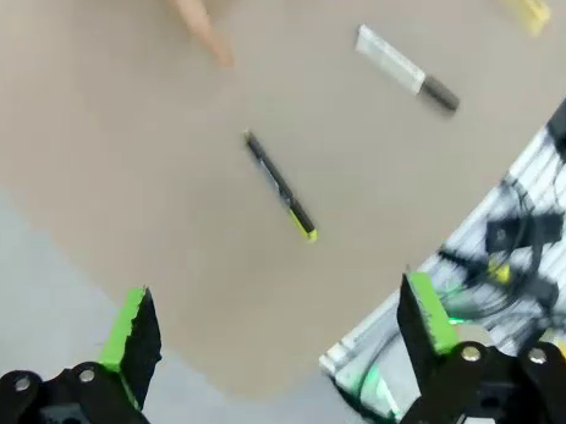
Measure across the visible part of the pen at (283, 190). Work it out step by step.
Actual size ≈ 13.5 cm
Edge pixels: (245, 132), (315, 239)
Size in the image = √((315 − 245)² + (239 − 132)²) = 128 px
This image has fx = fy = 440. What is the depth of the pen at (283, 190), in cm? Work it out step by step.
Distance from the camera = focal length × actual size / size in the image = 440 × 13.5 / 128 = 46.4 cm
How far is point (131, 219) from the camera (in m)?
0.471
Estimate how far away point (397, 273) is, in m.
0.464
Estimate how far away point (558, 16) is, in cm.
42.9
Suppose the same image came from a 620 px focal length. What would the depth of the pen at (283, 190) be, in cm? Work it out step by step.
Distance from the camera = focal length × actual size / size in the image = 620 × 13.5 / 128 = 65.4 cm
